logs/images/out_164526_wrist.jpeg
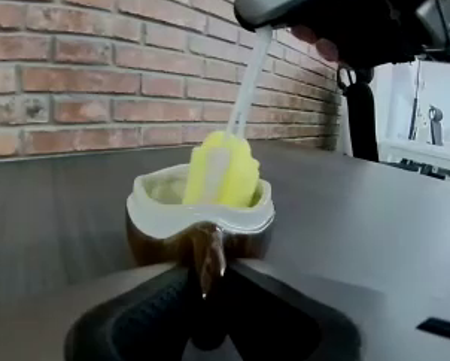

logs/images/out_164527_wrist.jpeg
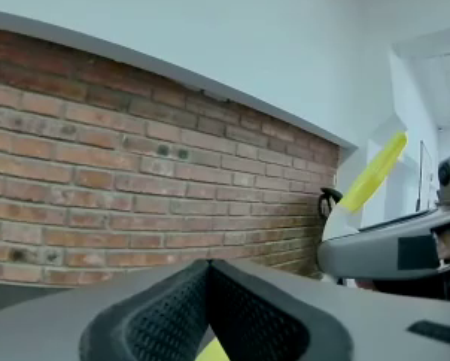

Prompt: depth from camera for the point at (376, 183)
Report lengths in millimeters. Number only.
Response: 151

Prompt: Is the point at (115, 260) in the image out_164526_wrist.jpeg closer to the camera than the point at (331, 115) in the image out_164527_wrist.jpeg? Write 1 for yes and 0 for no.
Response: 1

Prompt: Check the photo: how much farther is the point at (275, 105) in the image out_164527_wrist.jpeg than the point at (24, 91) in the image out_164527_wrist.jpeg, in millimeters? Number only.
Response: 361

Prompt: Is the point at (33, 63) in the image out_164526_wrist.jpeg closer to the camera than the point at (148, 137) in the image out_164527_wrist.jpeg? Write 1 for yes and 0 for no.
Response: 1

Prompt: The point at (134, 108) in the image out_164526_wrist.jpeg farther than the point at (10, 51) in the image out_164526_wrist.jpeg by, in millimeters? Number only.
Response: 203

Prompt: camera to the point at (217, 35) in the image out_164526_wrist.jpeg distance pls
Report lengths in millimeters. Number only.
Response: 534

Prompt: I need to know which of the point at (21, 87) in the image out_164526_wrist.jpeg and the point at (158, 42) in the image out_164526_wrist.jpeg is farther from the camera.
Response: point at (158, 42) in the image out_164526_wrist.jpeg

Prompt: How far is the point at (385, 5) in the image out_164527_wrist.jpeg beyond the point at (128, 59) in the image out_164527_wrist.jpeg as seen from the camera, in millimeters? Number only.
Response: 621

